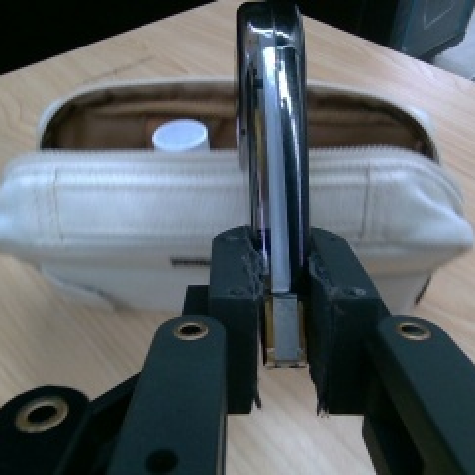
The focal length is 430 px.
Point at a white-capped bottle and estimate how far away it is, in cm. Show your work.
Location: (181, 137)
Endpoints: (153, 135), (206, 135)
Size in pixels = 206 − 153 = 53 px
Real size ≈ 2.5 cm
Distance from the camera = focal length × real size / size in pixels = 430 × 2.5 / 53 = 20.3 cm
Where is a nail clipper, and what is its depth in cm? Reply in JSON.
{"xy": [272, 149], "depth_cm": 9.5}
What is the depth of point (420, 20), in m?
1.47
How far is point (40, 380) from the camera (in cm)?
21.9
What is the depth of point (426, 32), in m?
1.54
